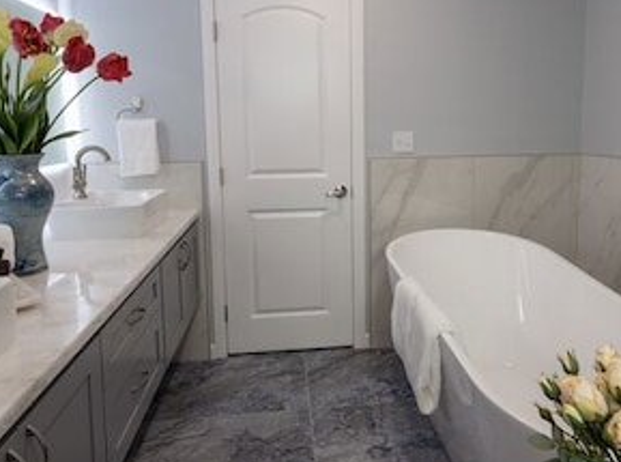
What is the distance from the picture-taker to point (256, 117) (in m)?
2.49

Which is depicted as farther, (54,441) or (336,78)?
(336,78)

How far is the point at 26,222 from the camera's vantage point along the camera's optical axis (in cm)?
141

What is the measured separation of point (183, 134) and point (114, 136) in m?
0.36

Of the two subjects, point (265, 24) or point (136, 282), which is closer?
point (136, 282)

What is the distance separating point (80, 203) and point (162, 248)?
64cm

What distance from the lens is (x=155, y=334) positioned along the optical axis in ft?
5.91

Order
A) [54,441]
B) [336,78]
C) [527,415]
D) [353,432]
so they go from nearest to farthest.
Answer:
1. [54,441]
2. [527,415]
3. [353,432]
4. [336,78]

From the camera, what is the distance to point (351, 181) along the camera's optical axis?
2653 millimetres

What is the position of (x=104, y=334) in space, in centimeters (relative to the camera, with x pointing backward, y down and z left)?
(-126, 26, 56)

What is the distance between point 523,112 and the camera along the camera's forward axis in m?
2.77

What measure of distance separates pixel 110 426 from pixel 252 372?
1244mm

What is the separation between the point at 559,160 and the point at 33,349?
2.80 meters

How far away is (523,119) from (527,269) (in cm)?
87

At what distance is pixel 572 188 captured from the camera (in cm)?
292

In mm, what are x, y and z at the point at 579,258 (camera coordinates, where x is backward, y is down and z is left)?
(-2967, 123, -1500)

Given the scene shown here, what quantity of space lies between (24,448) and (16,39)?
3.29 feet

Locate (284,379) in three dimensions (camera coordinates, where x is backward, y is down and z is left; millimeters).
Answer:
(-2527, 724, 162)

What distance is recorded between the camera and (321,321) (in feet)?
9.19

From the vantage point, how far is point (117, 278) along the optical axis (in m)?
1.45

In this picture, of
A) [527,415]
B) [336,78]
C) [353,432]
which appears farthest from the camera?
[336,78]

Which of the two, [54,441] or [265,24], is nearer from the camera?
[54,441]

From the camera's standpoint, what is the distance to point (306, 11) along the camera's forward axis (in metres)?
2.40
